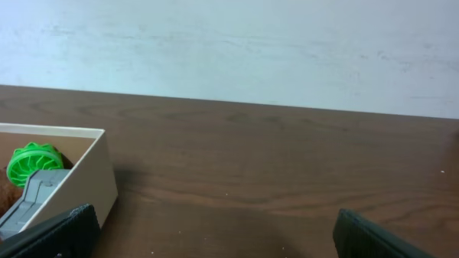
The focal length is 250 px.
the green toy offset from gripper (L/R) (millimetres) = left by 190
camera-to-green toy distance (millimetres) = 262
